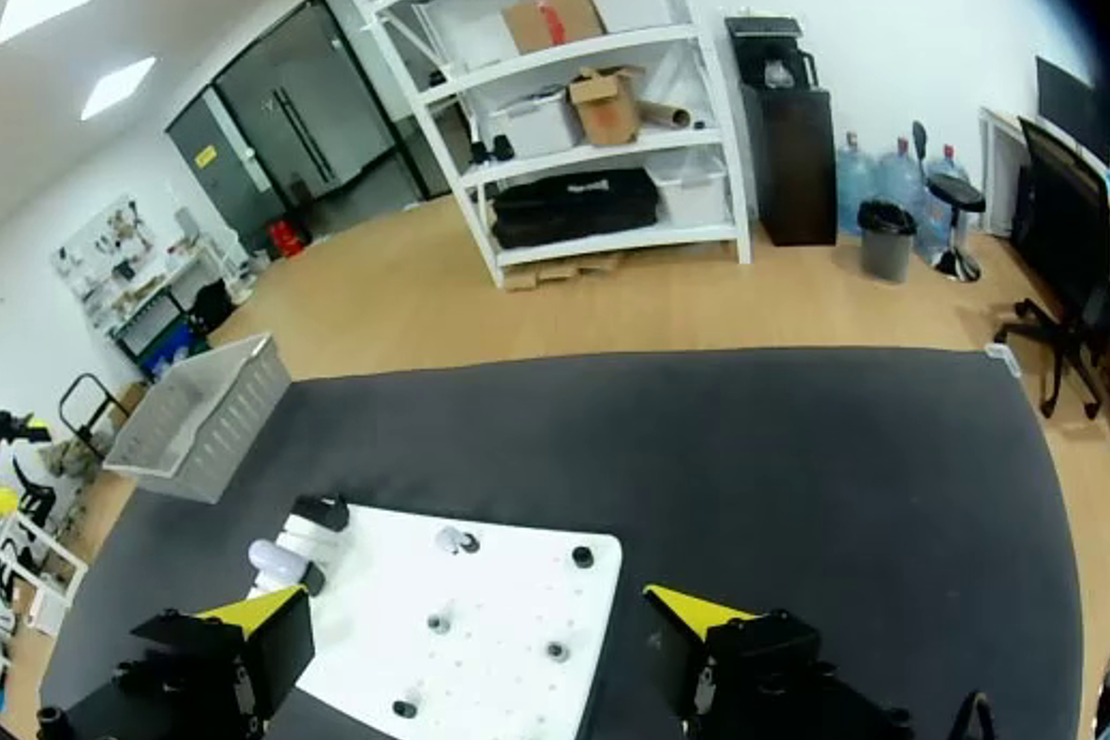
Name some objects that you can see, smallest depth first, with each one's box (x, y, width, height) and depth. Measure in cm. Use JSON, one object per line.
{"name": "white plastic bin", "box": [105, 335, 184, 169], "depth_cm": 46.2}
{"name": "cardboard box", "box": [568, 69, 73, 77], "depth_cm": 123.3}
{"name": "white metal shelf", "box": [461, 124, 261, 65], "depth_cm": 134.2}
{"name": "white plastic bin", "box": [491, 86, 92, 73], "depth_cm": 140.5}
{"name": "white plastic bin", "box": [645, 152, 86, 75], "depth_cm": 151.2}
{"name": "white metal shelf", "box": [497, 221, 240, 47], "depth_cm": 170.8}
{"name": "black fabric bag", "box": [493, 167, 165, 82], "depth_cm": 185.1}

